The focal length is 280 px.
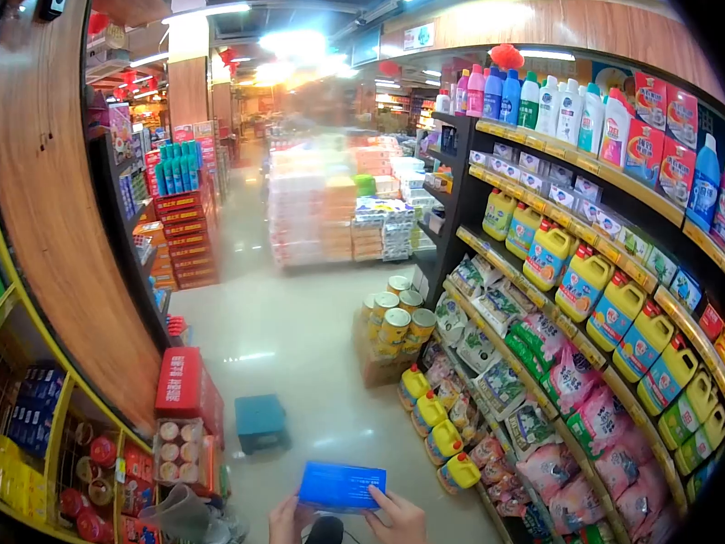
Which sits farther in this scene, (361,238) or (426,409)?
(361,238)

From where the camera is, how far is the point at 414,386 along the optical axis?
1.520 m

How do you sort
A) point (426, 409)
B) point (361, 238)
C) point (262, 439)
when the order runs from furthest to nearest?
point (361, 238), point (426, 409), point (262, 439)

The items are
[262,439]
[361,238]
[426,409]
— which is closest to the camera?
[262,439]

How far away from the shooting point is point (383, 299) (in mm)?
1618

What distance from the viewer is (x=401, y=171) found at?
274.8 centimetres

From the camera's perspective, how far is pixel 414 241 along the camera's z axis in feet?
9.369

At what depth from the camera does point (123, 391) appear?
68.1cm

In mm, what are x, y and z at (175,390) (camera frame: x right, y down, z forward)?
(-807, 528, 953)

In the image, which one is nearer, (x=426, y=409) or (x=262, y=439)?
(x=262, y=439)

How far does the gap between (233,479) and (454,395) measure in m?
1.258

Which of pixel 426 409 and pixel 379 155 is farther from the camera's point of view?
pixel 379 155

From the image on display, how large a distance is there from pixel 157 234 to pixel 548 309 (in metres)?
2.742

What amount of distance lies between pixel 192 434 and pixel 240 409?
41.3 cm

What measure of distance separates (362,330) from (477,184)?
1.084 m

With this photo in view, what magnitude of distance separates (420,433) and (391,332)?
2.151ft

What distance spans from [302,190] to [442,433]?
2.058m

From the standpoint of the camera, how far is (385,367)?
5.432 feet

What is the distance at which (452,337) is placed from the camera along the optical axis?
1435mm

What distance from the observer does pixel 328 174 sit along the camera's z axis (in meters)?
2.413

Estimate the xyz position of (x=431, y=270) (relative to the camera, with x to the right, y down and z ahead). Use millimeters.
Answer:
(378, -9, 1520)

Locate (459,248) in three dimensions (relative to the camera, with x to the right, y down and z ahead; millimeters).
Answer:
(492, -118, 1357)

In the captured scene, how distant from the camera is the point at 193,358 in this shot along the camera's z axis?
44.10 inches
